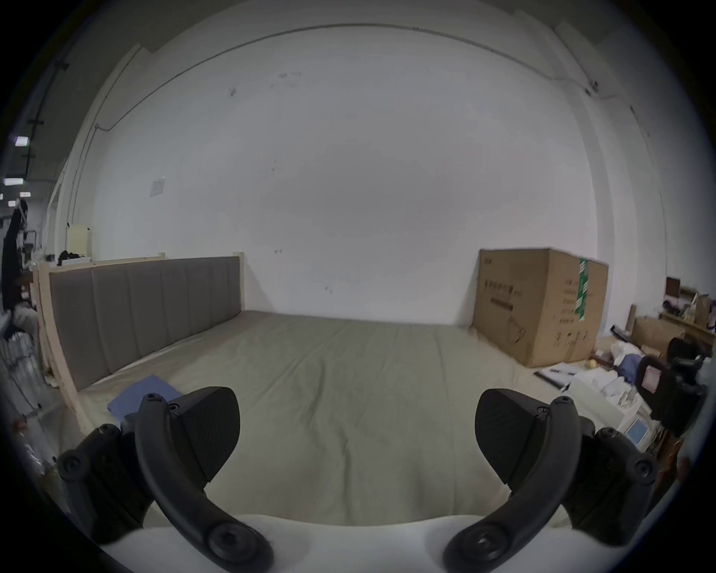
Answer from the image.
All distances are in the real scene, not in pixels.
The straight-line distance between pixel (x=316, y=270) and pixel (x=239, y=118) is 137 cm.
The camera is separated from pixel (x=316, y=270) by 126 cm.
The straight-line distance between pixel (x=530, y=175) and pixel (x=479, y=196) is 56 cm.
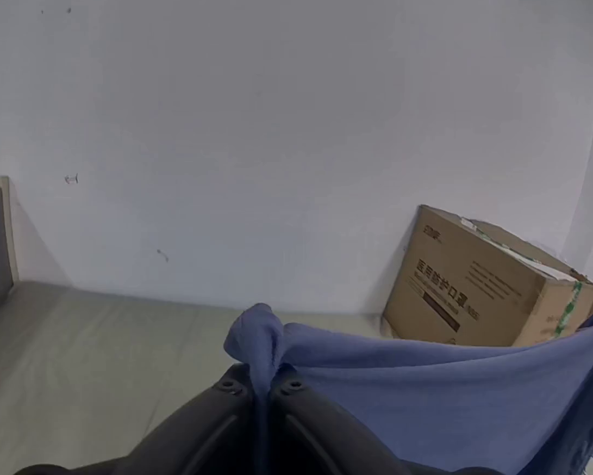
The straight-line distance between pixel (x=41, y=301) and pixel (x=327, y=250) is 103 cm.
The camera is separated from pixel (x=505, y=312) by 73 cm.
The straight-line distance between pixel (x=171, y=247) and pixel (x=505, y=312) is 105 cm.
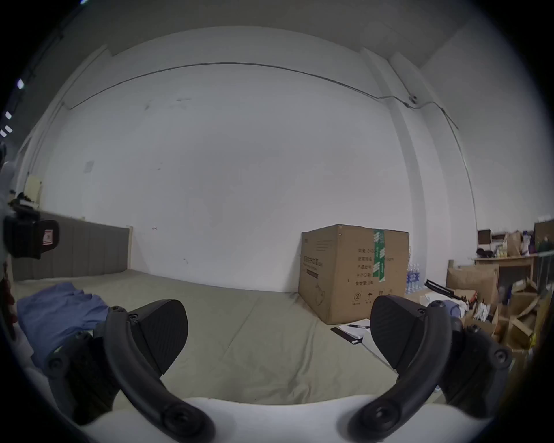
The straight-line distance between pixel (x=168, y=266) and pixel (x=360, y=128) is 249 cm.
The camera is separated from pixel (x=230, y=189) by 130 cm.
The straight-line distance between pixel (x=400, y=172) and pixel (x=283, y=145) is 156 cm.
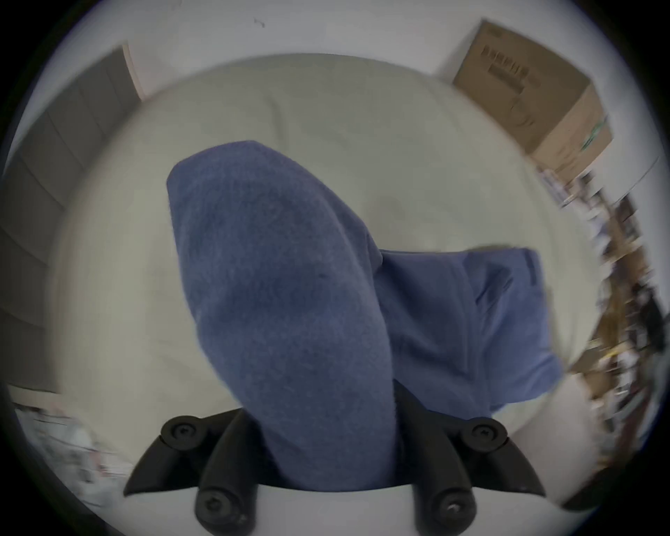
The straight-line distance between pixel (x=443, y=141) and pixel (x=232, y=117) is 41 cm.
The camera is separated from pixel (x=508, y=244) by 22 cm.
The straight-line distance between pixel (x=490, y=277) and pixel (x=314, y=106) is 41 cm.
